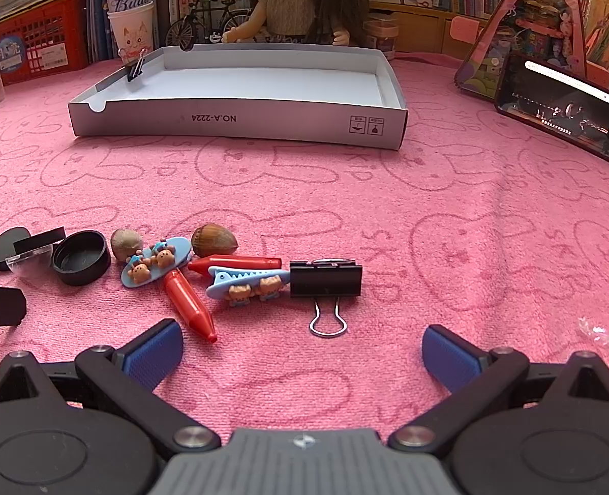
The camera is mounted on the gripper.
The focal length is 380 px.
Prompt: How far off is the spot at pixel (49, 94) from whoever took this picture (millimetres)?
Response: ~437 millimetres

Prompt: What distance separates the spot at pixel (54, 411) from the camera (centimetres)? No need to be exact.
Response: ~5 centimetres

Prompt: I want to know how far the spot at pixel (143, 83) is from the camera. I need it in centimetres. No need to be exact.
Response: ~41 centimetres

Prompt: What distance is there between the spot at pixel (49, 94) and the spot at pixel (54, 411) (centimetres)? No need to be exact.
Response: ~57 centimetres

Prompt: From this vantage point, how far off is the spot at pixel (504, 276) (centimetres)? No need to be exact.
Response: ~19 centimetres

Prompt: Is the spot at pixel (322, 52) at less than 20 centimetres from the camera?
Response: no

